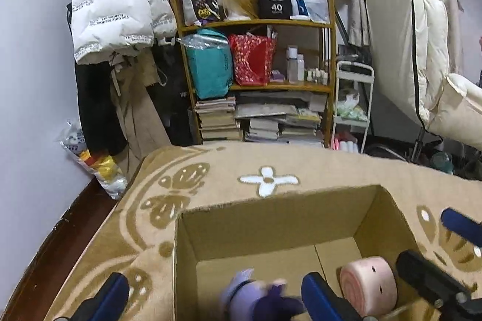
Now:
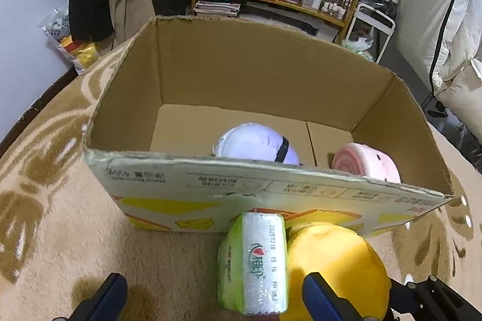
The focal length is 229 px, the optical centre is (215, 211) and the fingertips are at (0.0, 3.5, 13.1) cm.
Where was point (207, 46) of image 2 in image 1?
[225, 225]
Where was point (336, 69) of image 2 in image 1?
[329, 206]
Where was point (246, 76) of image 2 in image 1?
[259, 234]
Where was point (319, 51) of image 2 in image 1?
[313, 201]
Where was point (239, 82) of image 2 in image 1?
[254, 238]
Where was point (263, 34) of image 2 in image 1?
[266, 205]
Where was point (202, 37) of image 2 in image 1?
[219, 219]
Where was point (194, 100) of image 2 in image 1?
[221, 256]
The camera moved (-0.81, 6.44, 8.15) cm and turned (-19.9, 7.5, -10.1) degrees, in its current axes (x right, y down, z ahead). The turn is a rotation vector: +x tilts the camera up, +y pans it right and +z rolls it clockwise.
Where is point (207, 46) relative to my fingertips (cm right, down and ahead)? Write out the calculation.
In image 1: (225, 225)
Lens distortion: too large to triangulate
Depth by eye ≈ 15.5 cm
Right of the camera ≈ -0.7 cm
Down from the camera ≈ -13.8 cm
Offset = (right, down, depth) - fingertips = (-0.7, -13.8, 15.5) - (0.0, 3.5, 13.1) = (-0.7, -17.3, 2.4) cm
Between the fingers? no
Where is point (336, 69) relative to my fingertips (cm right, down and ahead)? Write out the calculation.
In image 1: (329, 206)
Lens distortion: too large to triangulate
Depth by eye ≈ 16.3 cm
Right of the camera ≈ 11.4 cm
Down from the camera ≈ -13.5 cm
Offset = (right, down, depth) - fingertips = (11.4, -13.5, 16.3) - (0.0, 3.5, 13.1) = (11.4, -17.0, 3.2) cm
Between the fingers? no
